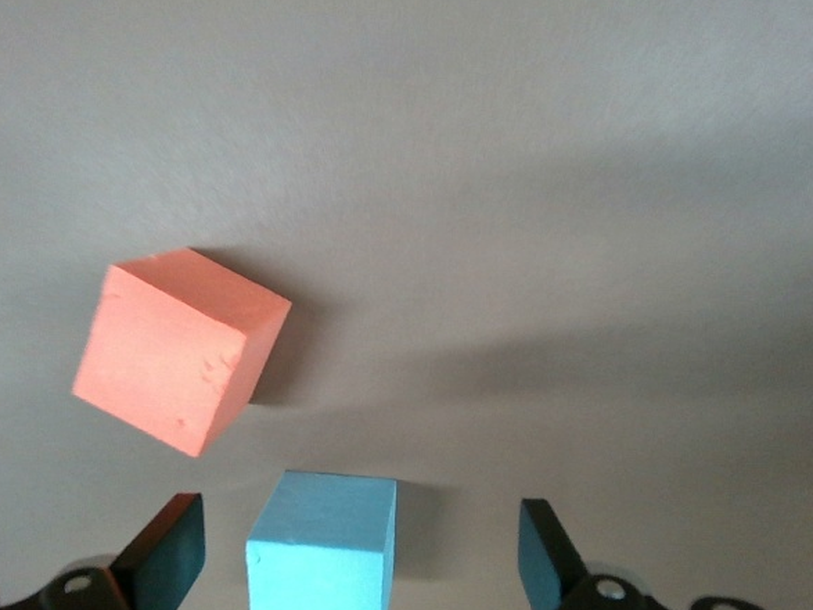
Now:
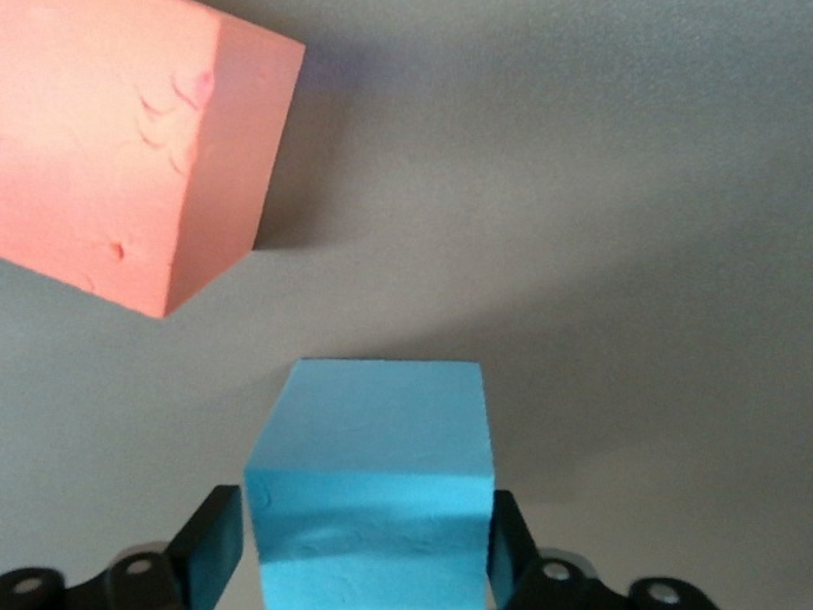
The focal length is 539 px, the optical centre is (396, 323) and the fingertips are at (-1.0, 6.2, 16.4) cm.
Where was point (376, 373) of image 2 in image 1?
[330, 484]
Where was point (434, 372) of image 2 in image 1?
[366, 485]
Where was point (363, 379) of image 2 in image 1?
[321, 487]
